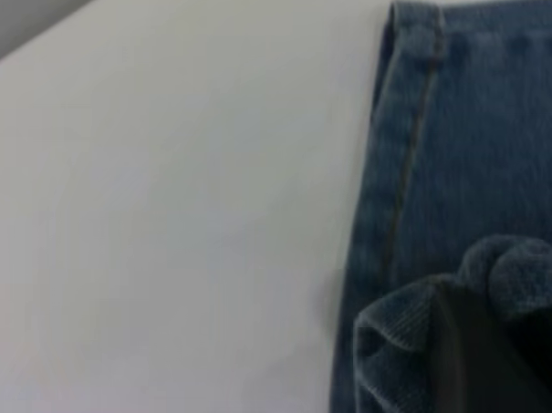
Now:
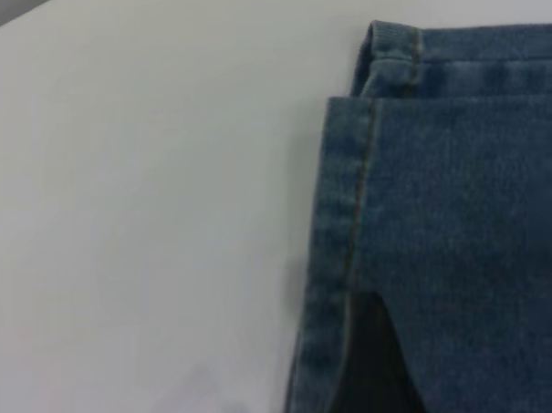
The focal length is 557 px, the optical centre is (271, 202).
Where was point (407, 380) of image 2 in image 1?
on the gripper
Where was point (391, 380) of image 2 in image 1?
on the gripper
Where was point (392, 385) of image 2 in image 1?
on the gripper
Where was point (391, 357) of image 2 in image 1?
on the gripper
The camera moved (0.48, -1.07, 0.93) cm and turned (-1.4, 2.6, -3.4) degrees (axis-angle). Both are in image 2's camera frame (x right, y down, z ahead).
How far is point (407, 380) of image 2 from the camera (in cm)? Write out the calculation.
In image 1: it moves with the camera, so can't triangulate
Depth ≈ 9.1 cm
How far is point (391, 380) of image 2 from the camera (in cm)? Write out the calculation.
In image 1: it moves with the camera, so can't triangulate
Depth ≈ 8.9 cm
